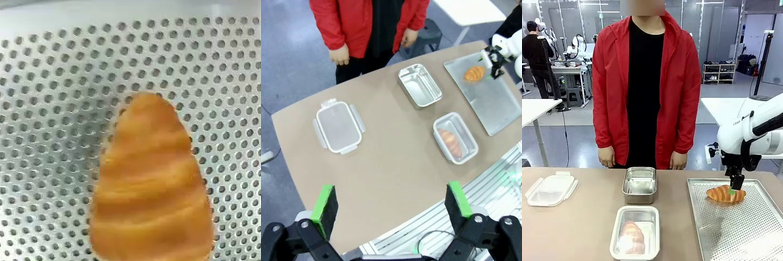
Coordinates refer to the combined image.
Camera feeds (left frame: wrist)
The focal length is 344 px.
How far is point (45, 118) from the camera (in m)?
0.187
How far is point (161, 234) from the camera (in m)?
0.167
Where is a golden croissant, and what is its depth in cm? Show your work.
Position in the image: (153, 213)
Opposite edges: (91, 209), (211, 209)
Size in pixels = 211 − 91 = 120 px
Physical size ≈ 6.4 cm
Distance = focal length × physical size ÷ size in pixels = 344 × 6.4 ÷ 120 = 18.3 cm
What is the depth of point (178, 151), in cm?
17.2
